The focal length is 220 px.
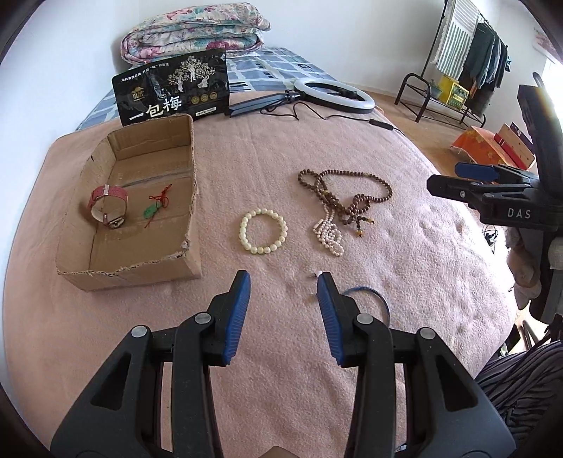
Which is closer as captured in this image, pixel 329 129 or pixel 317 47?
pixel 329 129

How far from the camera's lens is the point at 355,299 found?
22.2cm

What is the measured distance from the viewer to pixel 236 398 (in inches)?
5.86

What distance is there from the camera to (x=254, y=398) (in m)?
0.151

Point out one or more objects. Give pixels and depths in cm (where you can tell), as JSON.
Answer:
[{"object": "thin blue bangle", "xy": [378, 299]}, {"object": "brown bead necklace", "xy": [347, 192]}, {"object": "small white pearl strand", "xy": [329, 234]}, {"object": "red-strapped watch", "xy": [105, 204], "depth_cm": 24.5}, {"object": "cardboard box", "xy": [191, 169]}, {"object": "cream bead bracelet", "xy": [263, 231]}]

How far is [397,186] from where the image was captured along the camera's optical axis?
0.346 m

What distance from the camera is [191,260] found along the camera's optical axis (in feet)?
0.585

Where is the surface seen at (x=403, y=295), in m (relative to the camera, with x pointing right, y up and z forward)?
(0.150, -0.090, 0.229)

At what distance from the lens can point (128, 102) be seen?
0.285m

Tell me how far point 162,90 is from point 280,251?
14.77 inches

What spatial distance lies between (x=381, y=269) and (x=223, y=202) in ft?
0.729

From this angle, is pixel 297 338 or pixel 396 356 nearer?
pixel 396 356

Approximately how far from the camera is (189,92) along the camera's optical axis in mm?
350

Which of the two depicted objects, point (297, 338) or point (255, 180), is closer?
point (297, 338)

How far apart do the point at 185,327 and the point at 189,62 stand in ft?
1.444

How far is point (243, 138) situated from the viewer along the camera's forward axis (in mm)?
371

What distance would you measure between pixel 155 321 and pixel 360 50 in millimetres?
2110

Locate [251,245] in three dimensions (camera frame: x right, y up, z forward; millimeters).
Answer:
(-36, -26, 246)
